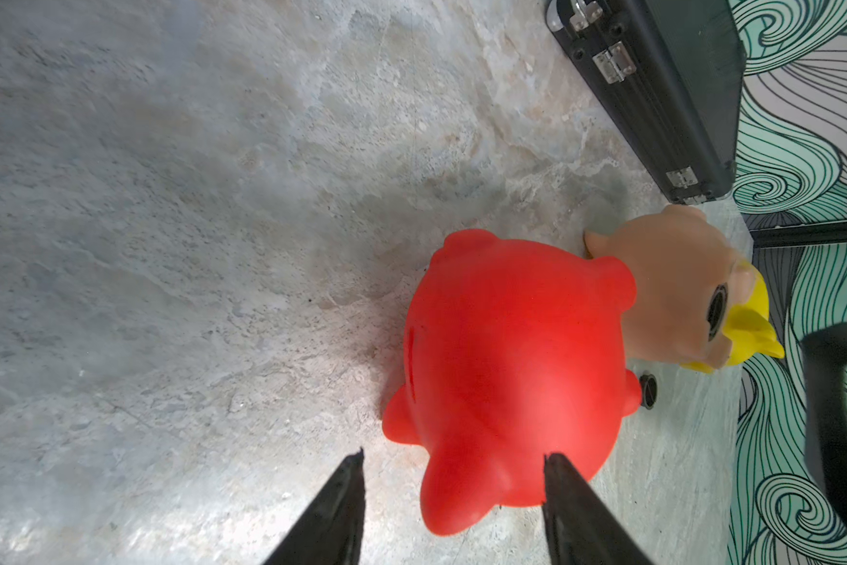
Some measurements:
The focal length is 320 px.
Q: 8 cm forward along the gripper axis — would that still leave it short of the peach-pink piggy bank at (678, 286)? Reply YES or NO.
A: YES
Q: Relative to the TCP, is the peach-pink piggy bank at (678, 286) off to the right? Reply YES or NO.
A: YES
